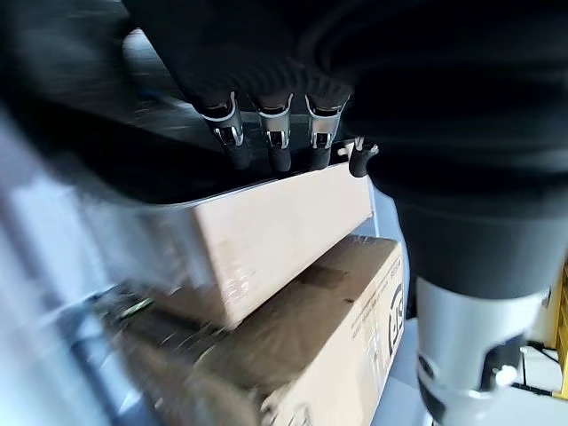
- larger camera distance the spot at pixel <211, 18> or the spot at pixel <81, 51>: spot at pixel <81, 51>
- sensor-to-spot at pixel <500, 129> distance (inches): 1.7
- the spot at pixel <473, 275> z distance from camera (inches): 2.4
- how much farther the spot at pixel <436, 405> is than the spot at pixel <210, 27> (inches): 1.2
- distance camera to the spot at pixel <59, 226> (inches): 6.6
